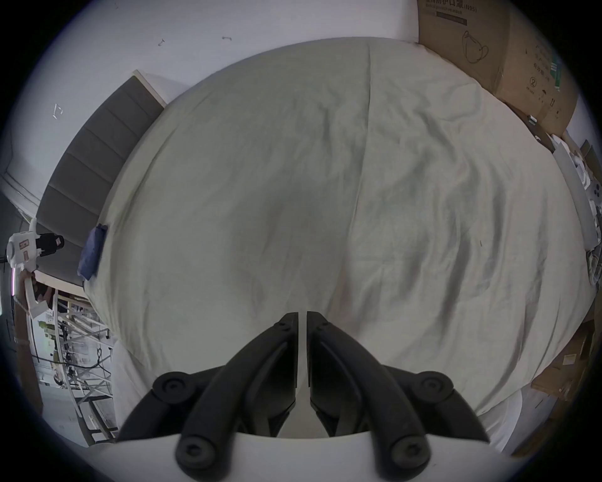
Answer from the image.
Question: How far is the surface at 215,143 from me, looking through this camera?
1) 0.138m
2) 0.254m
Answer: 2

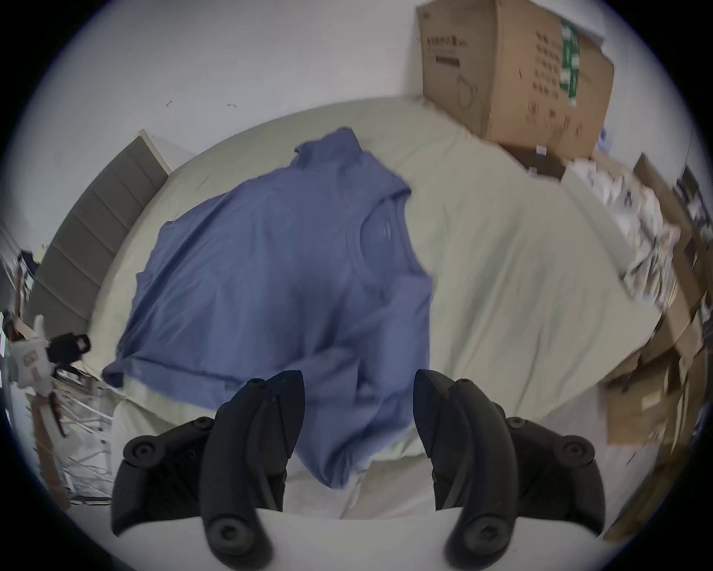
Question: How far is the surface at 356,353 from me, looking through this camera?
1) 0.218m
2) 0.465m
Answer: 1

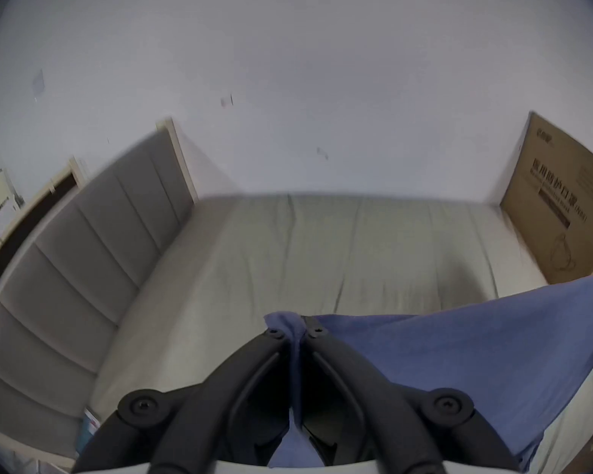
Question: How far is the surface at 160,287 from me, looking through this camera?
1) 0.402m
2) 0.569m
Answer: 2

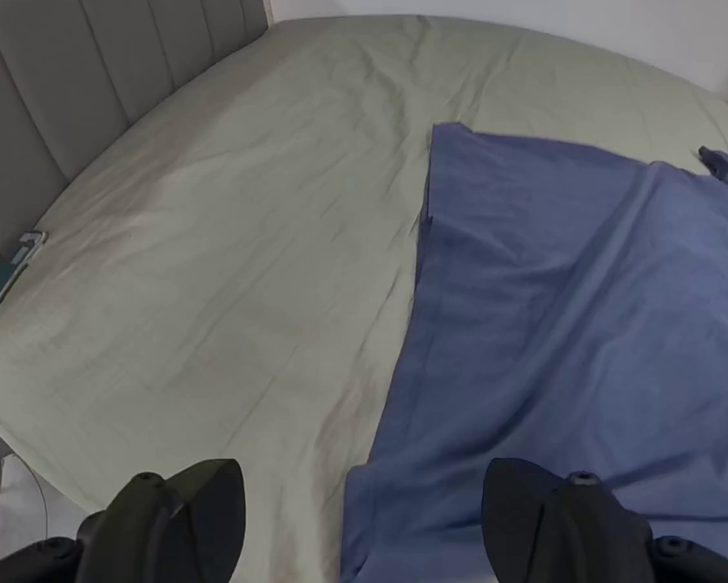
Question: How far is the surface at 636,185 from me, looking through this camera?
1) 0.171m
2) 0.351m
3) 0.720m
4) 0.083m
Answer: 2

